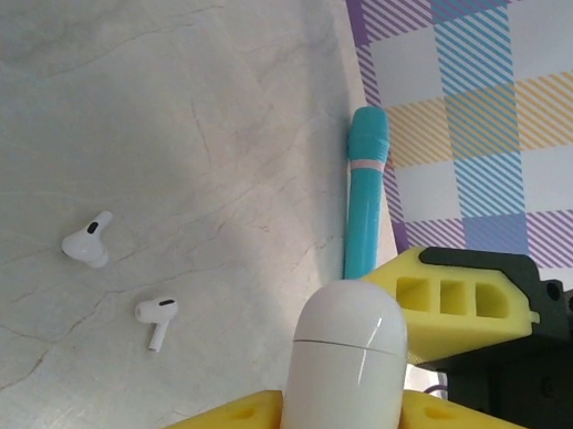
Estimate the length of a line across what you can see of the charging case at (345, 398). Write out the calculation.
Physical size ≈ 2.0 cm
Edge pixels: (284, 390), (400, 407)
Apparent size = √((400 - 284)² + (407 - 390)²) = 117 px
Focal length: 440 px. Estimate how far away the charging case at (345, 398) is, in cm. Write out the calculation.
Depth = focal length · physical size / apparent size = 440 · 2.0 / 117 = 7.5 cm
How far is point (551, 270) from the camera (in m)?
0.620
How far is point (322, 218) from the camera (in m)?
0.431
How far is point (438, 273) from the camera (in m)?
0.130
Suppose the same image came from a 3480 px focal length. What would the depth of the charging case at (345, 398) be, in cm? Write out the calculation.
Depth = focal length · physical size / apparent size = 3480 · 2.0 / 117 = 59.5 cm
